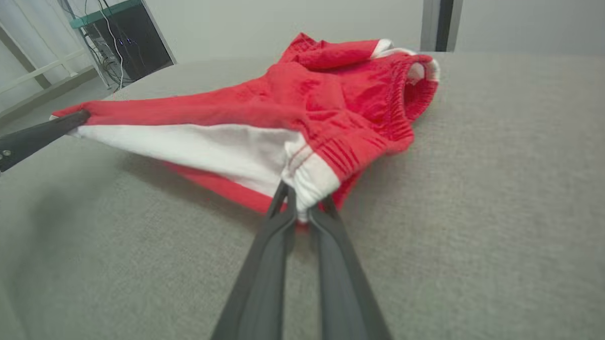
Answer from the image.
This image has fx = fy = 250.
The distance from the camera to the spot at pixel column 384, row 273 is 12.8 cm.
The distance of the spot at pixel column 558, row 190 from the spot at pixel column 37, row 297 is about 36.5 cm.
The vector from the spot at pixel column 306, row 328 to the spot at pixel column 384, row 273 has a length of 4.8 cm.
